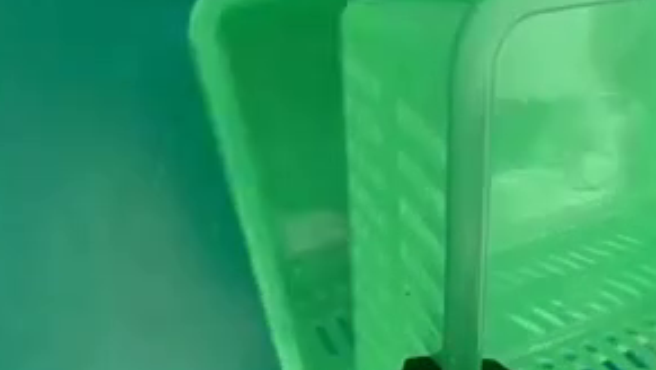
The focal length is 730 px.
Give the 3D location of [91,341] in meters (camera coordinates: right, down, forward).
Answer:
(-0.057, 0.038, 0.179)

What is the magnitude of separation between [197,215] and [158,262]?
0.015 m

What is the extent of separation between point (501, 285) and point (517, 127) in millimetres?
41

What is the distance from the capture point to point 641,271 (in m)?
0.202

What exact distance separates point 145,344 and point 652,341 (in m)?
0.135

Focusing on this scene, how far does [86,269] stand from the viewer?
0.174 meters

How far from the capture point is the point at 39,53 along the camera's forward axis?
0.520 feet

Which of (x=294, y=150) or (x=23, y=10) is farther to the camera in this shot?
(x=294, y=150)

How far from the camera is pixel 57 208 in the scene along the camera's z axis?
16.8 centimetres

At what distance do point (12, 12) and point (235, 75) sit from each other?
46 millimetres

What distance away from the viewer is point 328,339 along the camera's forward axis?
18.4 centimetres

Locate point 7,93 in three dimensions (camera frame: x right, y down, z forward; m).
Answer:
(-0.065, -0.018, 0.158)

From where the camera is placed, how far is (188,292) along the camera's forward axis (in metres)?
0.185

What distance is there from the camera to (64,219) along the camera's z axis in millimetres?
169

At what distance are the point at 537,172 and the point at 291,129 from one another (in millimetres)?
65

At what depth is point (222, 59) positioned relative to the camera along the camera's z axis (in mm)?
168

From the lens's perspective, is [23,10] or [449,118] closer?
[449,118]

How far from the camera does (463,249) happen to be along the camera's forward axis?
84mm

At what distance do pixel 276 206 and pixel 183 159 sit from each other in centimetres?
2.5

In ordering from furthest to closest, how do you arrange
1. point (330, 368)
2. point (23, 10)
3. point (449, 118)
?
1. point (330, 368)
2. point (23, 10)
3. point (449, 118)

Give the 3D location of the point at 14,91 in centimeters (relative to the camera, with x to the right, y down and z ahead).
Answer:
(-6.4, -1.9, 15.9)

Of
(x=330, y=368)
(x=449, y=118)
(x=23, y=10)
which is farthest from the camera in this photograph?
(x=330, y=368)

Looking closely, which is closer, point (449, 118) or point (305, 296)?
point (449, 118)
